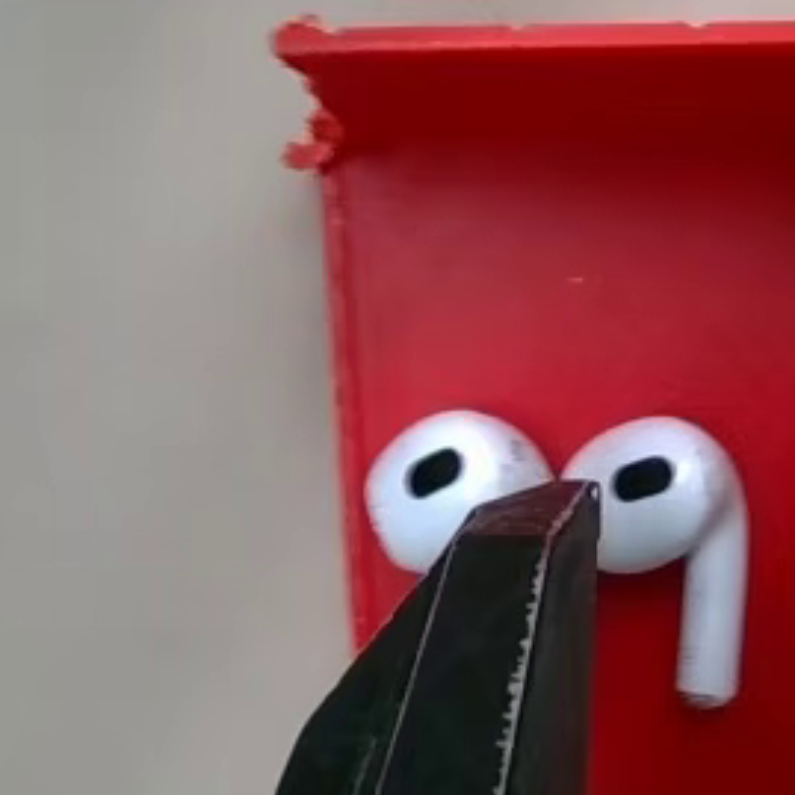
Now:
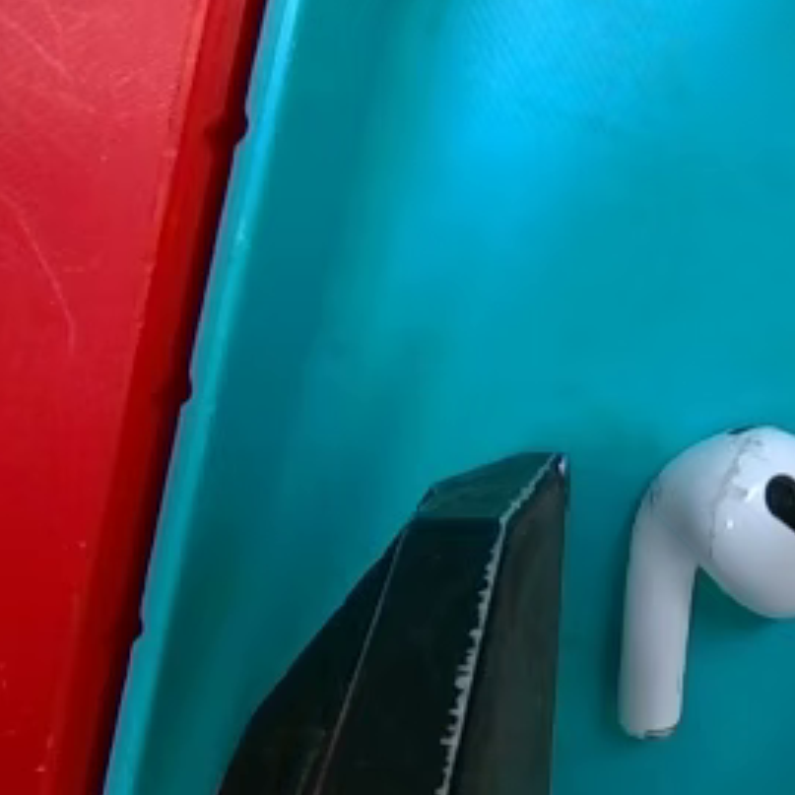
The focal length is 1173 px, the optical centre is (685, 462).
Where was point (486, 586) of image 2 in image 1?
on the gripper
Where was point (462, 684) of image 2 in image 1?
on the gripper
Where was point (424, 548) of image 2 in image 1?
on the gripper
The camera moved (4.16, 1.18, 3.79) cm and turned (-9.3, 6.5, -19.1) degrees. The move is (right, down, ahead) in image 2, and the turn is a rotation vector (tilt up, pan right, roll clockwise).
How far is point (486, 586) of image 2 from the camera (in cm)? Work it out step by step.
Same point in image 1: it moves with the camera, so can't triangulate
Estimated depth ≈ 7.2 cm
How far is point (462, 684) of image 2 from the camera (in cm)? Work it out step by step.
Same point in image 1: it moves with the camera, so can't triangulate
Estimated depth ≈ 6.6 cm
